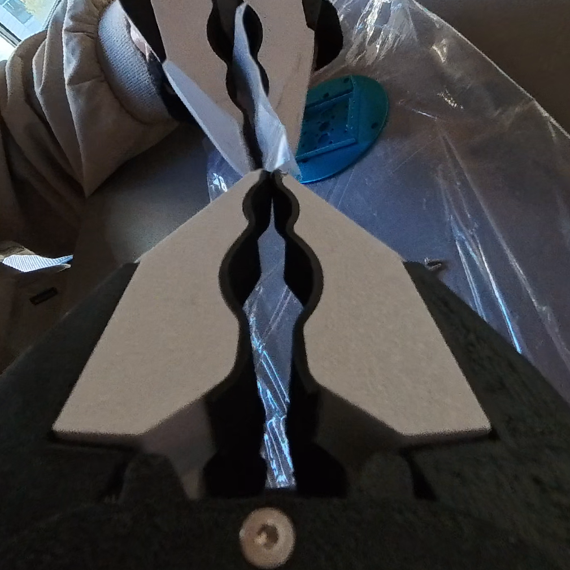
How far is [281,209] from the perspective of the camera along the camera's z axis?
0.399 feet

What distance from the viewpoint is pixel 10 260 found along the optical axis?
0.55 m

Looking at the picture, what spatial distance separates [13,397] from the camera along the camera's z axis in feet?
0.23

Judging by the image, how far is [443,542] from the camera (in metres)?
0.05

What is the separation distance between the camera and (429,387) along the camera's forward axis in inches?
2.90

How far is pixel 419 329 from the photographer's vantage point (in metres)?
0.08

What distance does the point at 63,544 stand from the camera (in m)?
0.05
